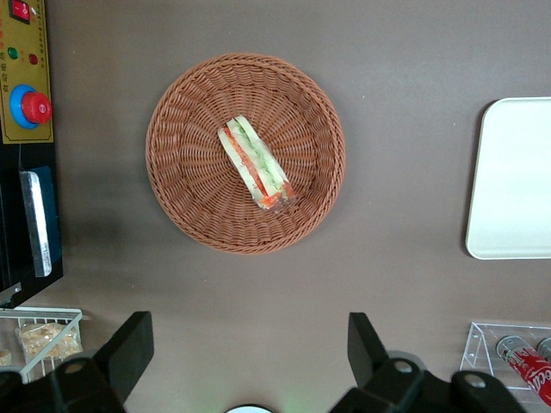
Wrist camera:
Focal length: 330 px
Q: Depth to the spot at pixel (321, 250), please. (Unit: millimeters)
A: Depth: 585 mm.
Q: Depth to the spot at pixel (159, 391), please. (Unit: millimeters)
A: Depth: 674 mm.
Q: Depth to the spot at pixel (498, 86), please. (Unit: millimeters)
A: Depth: 507 mm.
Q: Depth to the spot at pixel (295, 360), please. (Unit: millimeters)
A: Depth: 649 mm.
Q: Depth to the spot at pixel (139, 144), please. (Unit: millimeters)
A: Depth: 541 mm.
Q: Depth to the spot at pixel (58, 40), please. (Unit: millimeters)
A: Depth: 500 mm.
